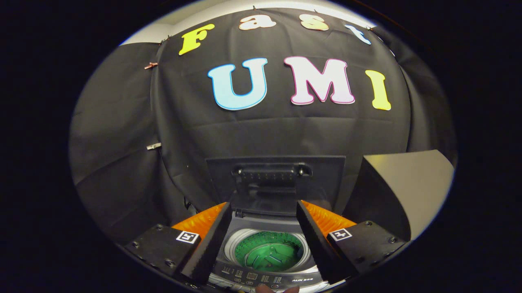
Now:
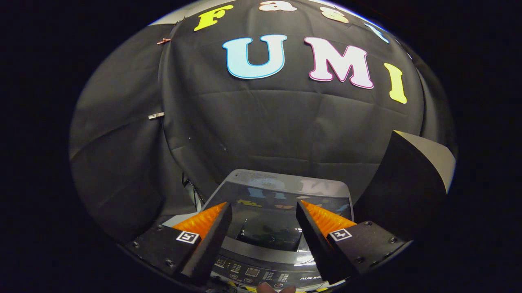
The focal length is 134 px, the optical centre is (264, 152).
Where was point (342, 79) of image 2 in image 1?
[323, 98]
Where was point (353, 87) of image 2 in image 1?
[334, 105]
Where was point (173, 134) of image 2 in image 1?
[172, 163]
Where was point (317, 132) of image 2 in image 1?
[304, 154]
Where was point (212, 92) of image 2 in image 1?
[204, 124]
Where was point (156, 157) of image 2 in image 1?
[158, 184]
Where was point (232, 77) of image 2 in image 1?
[220, 109]
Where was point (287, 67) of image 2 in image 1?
[269, 94]
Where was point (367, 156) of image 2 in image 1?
[355, 168]
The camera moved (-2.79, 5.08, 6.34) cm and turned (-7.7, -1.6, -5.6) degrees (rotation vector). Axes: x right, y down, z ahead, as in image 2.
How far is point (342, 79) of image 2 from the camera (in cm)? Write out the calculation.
Match in image 1: (323, 98)
Lens distortion: too large to triangulate
Depth by eye ≈ 45.3 cm
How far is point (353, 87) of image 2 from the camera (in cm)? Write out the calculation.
Match in image 1: (334, 105)
Lens distortion: too large to triangulate
Depth by eye ≈ 45.9 cm
